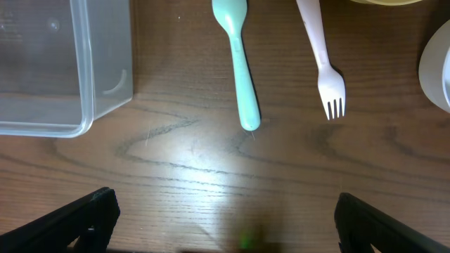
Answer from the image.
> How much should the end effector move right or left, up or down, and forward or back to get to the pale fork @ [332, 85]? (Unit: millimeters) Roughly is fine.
110 millimeters to the right, 12 millimeters up, 156 millimeters forward.
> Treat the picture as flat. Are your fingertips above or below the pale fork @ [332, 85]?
Below.
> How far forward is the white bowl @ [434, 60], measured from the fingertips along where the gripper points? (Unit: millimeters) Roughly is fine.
134 millimeters.
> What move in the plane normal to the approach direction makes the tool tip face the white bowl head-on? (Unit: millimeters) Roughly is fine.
185 millimeters to the right, 41 millimeters up.
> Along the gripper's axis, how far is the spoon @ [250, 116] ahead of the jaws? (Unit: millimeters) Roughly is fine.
161 millimeters.
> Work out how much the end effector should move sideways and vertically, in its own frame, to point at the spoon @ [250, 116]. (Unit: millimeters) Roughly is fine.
29 millimeters to the right, 24 millimeters down.
